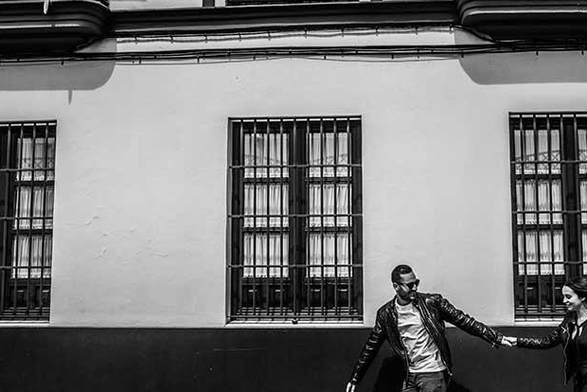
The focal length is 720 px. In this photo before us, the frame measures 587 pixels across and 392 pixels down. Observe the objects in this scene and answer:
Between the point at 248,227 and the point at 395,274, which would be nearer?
the point at 395,274

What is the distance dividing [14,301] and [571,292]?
5.31 meters

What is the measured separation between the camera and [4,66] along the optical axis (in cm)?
752

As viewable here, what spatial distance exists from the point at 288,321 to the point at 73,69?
3.29m

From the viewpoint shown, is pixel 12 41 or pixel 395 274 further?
pixel 12 41

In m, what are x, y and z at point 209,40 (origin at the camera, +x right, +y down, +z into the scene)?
(-0.82, -1.54, 7.27)

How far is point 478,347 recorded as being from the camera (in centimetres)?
658

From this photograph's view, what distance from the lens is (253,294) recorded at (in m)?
7.09

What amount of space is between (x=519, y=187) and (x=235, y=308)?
301 cm

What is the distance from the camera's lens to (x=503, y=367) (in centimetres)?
655

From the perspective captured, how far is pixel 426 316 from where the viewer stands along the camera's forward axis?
598 centimetres

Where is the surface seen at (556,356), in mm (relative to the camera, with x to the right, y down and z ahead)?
(2431, 1486, 6490)

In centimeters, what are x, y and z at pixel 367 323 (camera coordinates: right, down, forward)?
(70, 120, 673)

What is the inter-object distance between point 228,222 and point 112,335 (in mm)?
1534

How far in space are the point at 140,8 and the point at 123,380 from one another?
144 inches

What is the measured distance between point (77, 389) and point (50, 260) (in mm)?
1303

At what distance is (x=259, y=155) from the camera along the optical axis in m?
7.25

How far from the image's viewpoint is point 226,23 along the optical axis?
285 inches

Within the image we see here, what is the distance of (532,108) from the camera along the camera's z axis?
683 centimetres

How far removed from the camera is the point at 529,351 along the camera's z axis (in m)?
6.53
